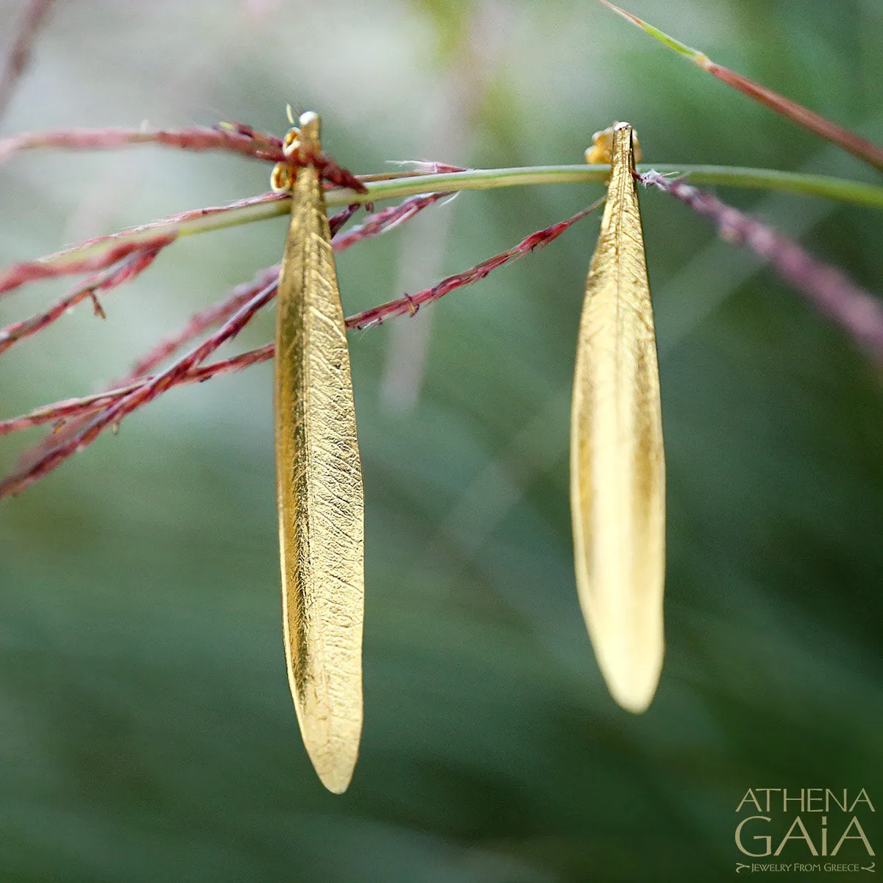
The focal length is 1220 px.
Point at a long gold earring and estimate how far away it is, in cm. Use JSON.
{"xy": [315, 478], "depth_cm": 10.2}
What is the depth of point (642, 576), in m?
0.093
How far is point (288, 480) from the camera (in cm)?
10.0
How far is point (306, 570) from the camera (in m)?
0.102
